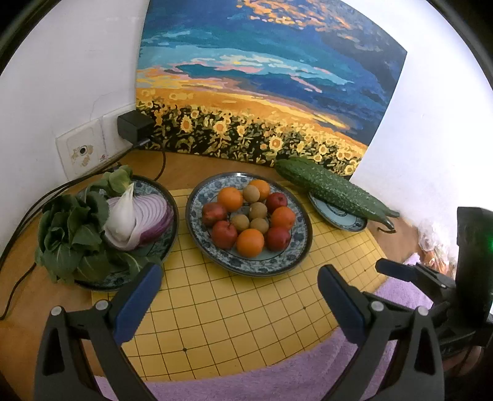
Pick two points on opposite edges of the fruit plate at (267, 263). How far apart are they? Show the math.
Actual size ≈ 17.4 cm
Edge pixels: (188, 200), (309, 249)
Size in the image = √((309 − 188)² + (249 − 200)²) = 131 px
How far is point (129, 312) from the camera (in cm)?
6.6
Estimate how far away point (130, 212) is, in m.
0.17
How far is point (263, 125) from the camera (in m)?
0.32
